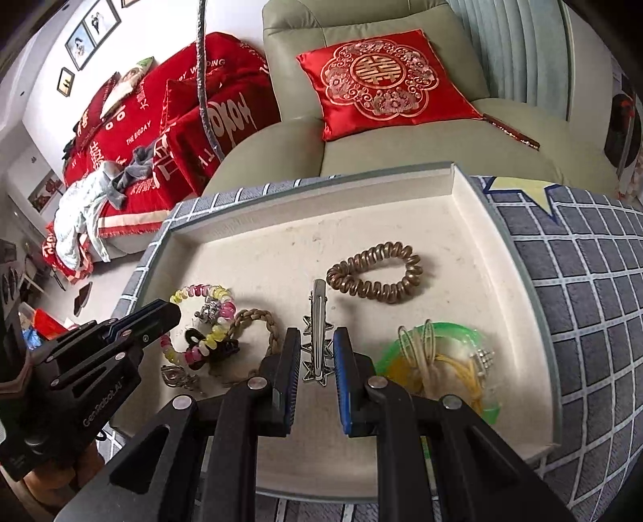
Tell me how far into the scene the spot at <340, 438> sits, measured from the camera. The camera is 11.3 centimeters from the spot at <340, 438>.
Determine whether the spot at <150, 279> or the spot at <375, 138> is closer to the camera. The spot at <150, 279>, it seems.
Which is the far one, the spot at <185, 150> or the spot at <196, 264>? The spot at <185, 150> is the farther one.
Which object, the spot at <204, 119> or the spot at <411, 257>, has more distance to the camera? The farther one is the spot at <204, 119>.
